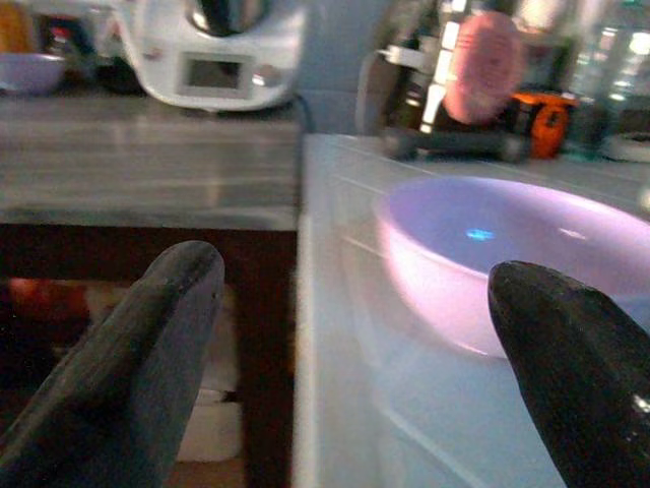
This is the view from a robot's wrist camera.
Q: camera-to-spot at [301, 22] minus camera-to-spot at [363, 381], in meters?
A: 0.503
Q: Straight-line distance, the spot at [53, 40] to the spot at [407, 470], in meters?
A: 1.009
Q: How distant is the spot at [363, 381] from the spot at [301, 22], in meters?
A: 0.666
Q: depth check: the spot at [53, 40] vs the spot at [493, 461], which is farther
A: spot at [53, 40]
